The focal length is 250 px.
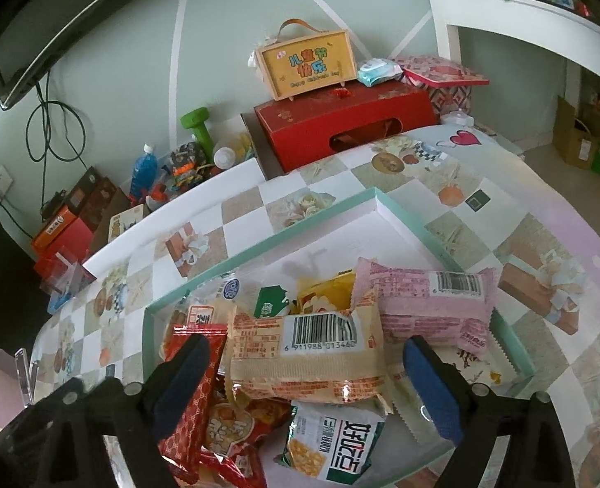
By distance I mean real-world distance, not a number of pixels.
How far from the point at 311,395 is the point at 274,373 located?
0.070 ft

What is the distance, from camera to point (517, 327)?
0.464ft

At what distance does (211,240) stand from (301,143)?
0.23 m

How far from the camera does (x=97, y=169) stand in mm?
536

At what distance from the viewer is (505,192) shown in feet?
0.65

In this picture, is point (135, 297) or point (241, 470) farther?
point (135, 297)

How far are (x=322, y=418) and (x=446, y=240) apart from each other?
19.6 cm

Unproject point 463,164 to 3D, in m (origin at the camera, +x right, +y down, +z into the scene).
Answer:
(0.197, -0.100, 0.252)

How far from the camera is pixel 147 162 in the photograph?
0.52m

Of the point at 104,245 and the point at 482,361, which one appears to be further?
the point at 104,245

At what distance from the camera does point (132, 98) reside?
18.11 inches

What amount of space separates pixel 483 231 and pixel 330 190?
18.9 cm

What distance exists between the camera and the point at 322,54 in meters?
0.45

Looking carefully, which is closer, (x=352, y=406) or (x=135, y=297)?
(x=352, y=406)

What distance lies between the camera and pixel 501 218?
195 mm

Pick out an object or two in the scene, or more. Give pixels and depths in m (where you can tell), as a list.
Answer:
- green dumbbell [197,127]: 0.535 m
- pink pack [431,306]: 0.130 m
- red box [341,125]: 0.417 m
- beige barcode pack [307,354]: 0.111 m
- mint-rimmed tray [259,247]: 0.258 m
- white shelf [527,17]

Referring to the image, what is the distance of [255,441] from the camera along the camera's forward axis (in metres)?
0.12

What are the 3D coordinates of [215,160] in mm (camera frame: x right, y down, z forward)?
(-156, -155, 434)
